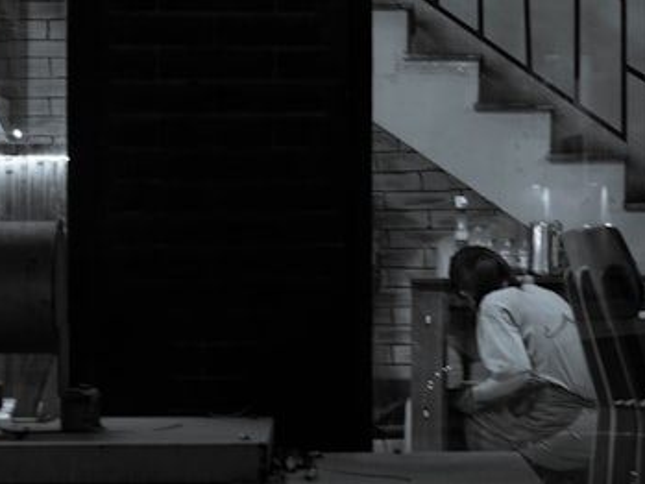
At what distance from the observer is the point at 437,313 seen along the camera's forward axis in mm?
4973

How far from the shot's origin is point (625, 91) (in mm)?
5068

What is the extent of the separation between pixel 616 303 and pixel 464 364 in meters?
0.43

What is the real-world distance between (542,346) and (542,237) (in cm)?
28

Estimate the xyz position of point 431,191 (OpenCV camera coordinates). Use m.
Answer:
(0.28, -0.13, 4.93)

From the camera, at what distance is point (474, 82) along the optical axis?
16.3 feet

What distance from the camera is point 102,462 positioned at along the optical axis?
3.01 metres

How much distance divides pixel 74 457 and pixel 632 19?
8.38 ft

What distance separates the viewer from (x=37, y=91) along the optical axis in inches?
198

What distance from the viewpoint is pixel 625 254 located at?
197 inches

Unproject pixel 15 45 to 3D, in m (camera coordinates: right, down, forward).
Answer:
(-0.81, -0.52, 5.24)

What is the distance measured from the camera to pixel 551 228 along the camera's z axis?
5023 mm

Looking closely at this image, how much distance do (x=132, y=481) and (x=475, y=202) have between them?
215 centimetres

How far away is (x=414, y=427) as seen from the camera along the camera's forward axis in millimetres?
4893

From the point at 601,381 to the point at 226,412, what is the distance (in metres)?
1.08

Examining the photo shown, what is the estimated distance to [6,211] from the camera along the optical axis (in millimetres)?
5071

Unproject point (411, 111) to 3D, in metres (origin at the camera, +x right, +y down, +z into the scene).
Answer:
(0.22, -0.33, 4.88)
